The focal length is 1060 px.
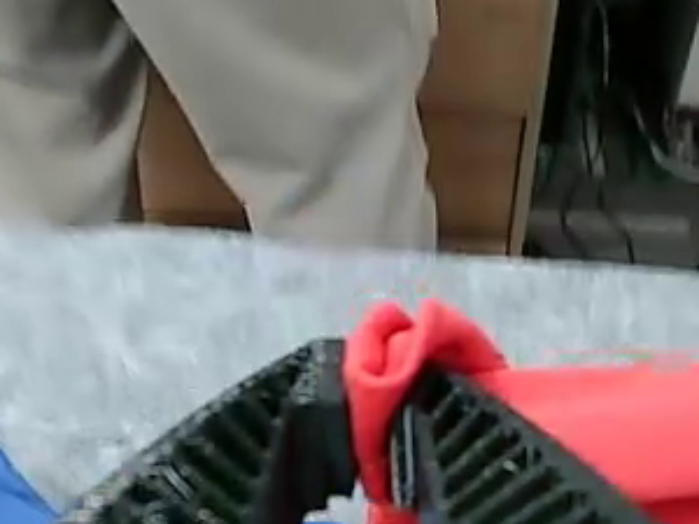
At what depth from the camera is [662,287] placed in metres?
0.351

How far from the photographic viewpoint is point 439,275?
36.1 centimetres

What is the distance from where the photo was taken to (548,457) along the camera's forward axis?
10.3 centimetres

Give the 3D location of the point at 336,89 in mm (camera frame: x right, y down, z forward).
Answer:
(-7, -97, 592)

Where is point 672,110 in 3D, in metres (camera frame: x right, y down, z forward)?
(0.379, -0.178, 1.218)

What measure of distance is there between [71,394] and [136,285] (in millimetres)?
47

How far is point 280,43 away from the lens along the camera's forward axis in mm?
574

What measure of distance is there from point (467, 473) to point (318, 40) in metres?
0.494

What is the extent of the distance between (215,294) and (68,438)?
0.221ft

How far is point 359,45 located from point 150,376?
0.992 ft

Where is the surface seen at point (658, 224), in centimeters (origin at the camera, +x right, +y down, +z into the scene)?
(33.4, -4.0, 112.8)

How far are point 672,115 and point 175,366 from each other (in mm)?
1008

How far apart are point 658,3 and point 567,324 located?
3.162 feet

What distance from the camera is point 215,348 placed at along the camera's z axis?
0.340m

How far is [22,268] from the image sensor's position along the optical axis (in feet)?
1.210

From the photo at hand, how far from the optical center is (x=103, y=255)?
1.222ft

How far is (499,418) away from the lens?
111 mm

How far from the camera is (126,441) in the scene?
12.44 inches
